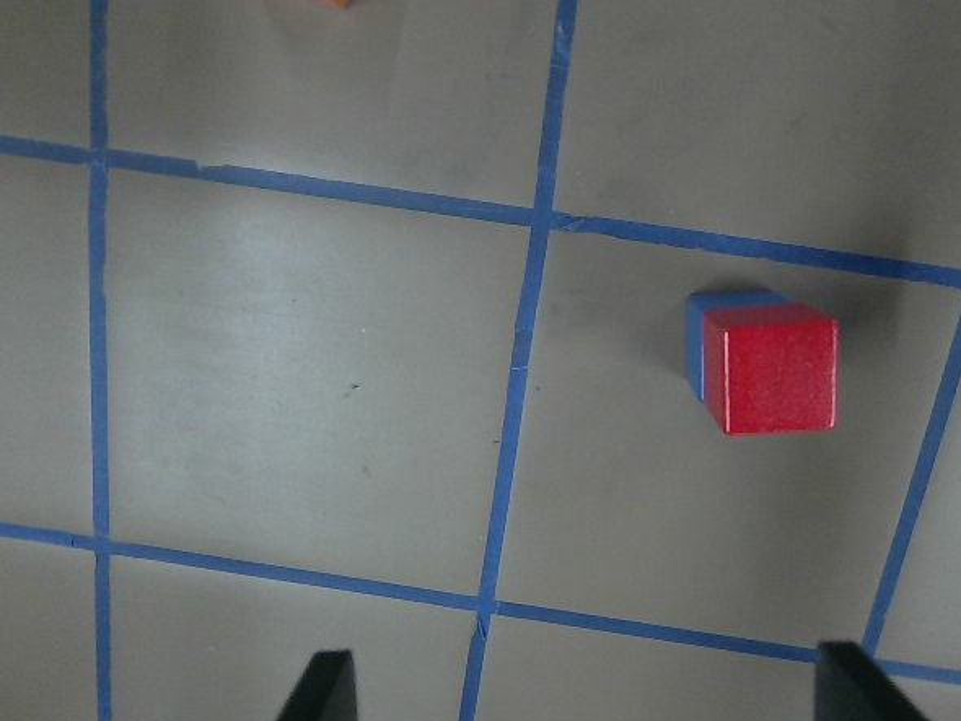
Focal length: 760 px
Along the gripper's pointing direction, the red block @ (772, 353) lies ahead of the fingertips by 174 mm.
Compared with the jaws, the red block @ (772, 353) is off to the right.
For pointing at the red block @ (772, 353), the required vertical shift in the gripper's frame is up.
